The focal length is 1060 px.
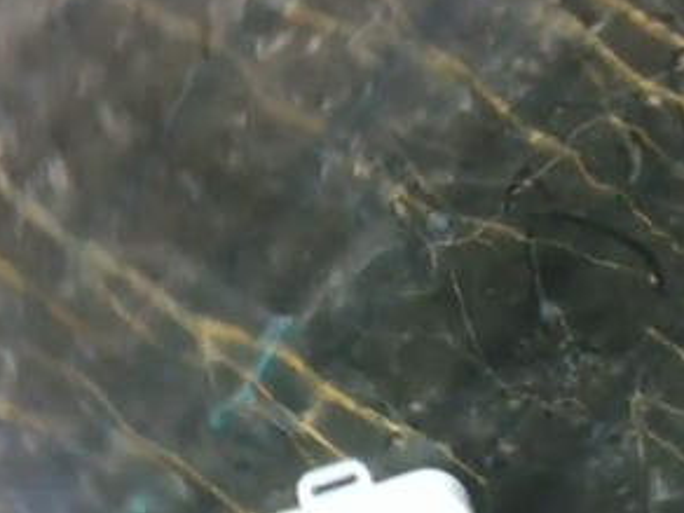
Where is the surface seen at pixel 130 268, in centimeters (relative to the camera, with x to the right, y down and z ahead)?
(-6.1, 0.4, 31.9)

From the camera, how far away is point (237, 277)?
317mm

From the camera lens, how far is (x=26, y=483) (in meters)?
0.325

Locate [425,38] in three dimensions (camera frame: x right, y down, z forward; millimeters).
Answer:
(24, -63, 309)

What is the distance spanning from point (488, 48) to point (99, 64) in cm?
11.1

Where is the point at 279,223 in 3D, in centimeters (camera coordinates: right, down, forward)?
(-1.8, -1.0, 31.5)

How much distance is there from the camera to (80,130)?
12.50 inches

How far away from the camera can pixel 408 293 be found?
31.4 cm

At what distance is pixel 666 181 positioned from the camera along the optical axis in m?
0.307

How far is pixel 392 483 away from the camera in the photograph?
305mm

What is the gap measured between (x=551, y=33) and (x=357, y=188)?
72 millimetres

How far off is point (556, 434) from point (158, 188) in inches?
5.45

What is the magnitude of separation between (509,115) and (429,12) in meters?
0.037

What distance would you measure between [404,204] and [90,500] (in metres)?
0.128

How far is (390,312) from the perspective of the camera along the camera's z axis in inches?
12.39

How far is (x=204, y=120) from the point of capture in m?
0.315

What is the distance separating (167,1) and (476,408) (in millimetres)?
148

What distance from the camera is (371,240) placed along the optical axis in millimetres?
314
